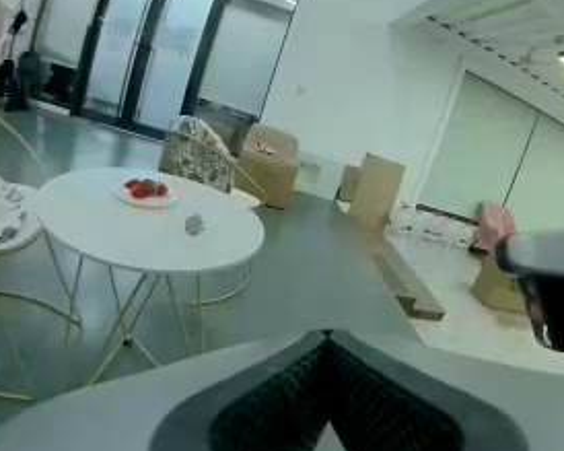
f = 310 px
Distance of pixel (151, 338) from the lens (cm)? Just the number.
117
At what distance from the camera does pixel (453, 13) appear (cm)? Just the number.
273
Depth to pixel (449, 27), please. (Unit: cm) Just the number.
323
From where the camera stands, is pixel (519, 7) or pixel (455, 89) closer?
pixel (519, 7)
